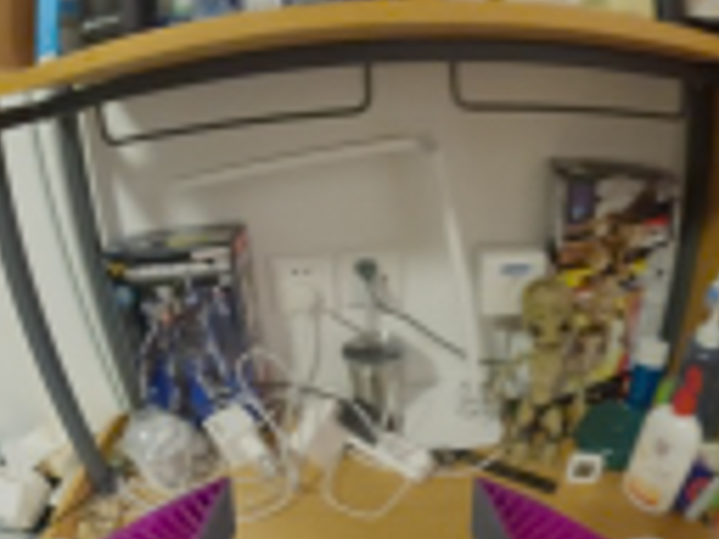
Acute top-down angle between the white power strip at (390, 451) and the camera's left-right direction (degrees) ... 38
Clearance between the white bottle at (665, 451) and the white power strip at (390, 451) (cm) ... 25.0
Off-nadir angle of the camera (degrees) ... 67
